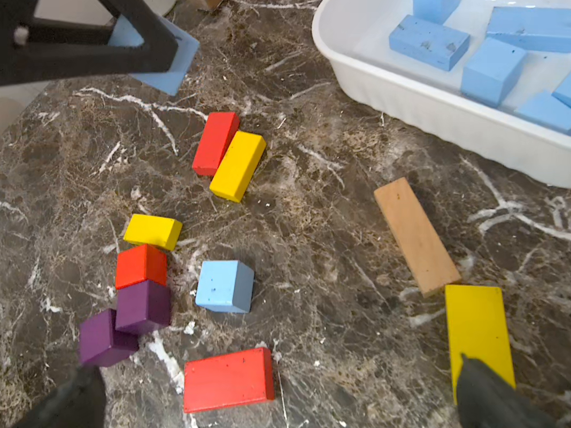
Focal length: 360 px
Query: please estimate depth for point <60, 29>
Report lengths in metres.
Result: 0.154 metres.
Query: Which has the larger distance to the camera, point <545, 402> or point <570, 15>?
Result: Point <570, 15>.
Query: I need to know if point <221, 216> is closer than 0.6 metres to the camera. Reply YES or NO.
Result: YES.
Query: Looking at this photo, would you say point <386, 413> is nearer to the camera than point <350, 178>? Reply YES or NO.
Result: YES.
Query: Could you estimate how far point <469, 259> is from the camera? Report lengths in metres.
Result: 0.242 metres.
